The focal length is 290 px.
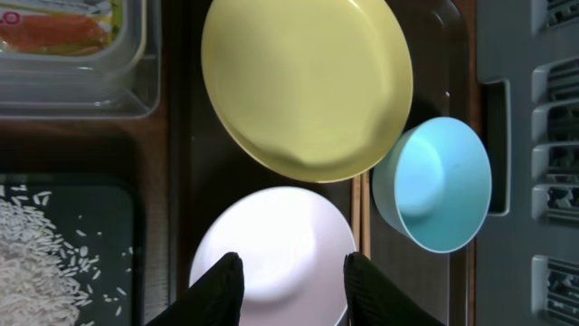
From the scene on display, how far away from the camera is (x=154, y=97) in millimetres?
207

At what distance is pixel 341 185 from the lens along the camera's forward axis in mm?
271

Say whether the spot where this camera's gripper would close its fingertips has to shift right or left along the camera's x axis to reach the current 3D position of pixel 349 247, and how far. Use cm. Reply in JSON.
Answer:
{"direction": "right", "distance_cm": 4.5}

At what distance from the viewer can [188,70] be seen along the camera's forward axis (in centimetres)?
21.9

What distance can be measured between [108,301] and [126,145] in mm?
107

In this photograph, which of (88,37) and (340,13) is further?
(340,13)

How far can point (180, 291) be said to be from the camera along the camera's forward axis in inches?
8.50

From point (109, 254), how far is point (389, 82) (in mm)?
267

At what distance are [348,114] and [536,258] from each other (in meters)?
0.244

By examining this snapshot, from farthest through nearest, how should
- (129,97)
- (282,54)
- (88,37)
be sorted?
(282,54) → (129,97) → (88,37)

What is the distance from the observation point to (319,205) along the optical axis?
0.211 meters

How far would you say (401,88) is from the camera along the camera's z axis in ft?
0.885

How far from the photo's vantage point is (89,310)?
193 mm

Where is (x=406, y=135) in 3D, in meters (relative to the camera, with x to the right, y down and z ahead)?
(0.099, -0.024, 0.252)

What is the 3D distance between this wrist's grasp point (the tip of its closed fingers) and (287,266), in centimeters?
15.7

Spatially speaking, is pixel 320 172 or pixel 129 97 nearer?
pixel 129 97

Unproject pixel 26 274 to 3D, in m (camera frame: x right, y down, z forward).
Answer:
(-0.161, 0.067, 0.177)

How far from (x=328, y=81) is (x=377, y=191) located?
0.108 meters

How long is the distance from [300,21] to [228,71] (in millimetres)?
79

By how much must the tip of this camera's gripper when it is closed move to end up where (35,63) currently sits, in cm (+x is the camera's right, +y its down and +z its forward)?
(-11.1, -7.7, 3.2)

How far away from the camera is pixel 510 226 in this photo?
31.7 cm

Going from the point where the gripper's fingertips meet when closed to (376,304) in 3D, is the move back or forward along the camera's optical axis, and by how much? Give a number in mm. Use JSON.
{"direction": "back", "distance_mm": 33}

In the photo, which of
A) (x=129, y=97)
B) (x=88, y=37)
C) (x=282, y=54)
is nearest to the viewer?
(x=88, y=37)

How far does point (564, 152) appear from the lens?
0.907ft

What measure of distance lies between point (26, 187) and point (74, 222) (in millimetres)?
34

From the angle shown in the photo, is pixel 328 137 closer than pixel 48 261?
No

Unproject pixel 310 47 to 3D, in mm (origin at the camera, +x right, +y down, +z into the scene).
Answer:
(16, -100, 252)
